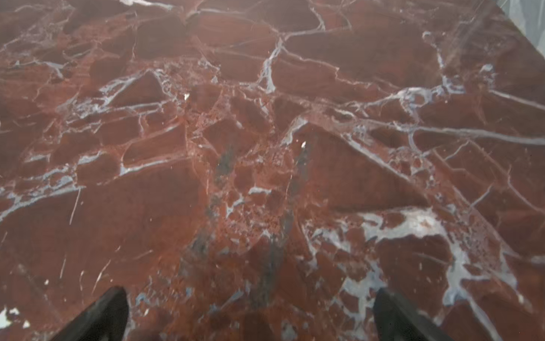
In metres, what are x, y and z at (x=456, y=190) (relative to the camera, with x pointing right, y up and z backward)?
(0.124, -0.012, -0.187)

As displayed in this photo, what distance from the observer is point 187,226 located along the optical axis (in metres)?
0.151

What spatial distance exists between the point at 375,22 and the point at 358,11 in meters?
0.026

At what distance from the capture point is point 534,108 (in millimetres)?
237

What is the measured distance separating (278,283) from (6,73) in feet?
0.903

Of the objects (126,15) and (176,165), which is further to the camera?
(126,15)

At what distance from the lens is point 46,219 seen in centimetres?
14.2

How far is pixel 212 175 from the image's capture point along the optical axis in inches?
6.70

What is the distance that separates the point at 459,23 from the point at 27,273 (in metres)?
0.432

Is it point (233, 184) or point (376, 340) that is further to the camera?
point (233, 184)

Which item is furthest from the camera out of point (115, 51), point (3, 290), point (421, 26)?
point (421, 26)

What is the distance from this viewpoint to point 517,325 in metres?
0.150

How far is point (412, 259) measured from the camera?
15.9 centimetres

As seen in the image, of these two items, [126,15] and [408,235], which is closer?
[408,235]

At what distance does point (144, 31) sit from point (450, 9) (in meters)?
0.351

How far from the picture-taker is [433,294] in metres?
0.152

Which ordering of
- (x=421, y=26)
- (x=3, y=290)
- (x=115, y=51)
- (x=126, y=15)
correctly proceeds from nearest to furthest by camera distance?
(x=3, y=290) < (x=115, y=51) < (x=126, y=15) < (x=421, y=26)

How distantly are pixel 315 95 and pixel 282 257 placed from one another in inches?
5.13

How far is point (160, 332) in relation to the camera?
0.125 meters

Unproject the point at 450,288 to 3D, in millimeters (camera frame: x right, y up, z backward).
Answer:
(97, -60, -155)

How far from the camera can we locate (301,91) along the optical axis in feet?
0.719

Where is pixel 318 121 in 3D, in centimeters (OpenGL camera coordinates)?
(3.6, 3.7, -20.4)

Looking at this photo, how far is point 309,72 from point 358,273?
16.0cm
